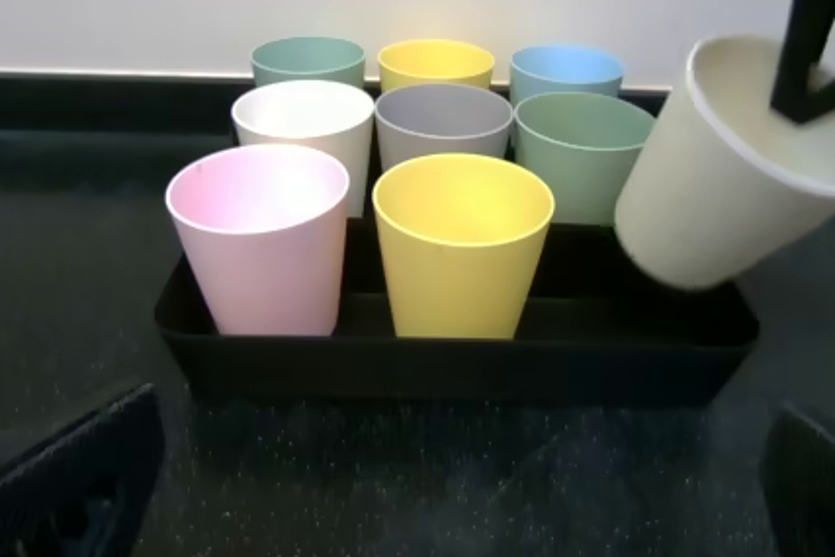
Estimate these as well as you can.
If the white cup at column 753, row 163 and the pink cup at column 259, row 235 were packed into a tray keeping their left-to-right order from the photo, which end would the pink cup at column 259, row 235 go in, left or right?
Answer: Left
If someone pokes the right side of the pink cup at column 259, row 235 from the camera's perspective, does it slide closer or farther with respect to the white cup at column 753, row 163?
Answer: Farther
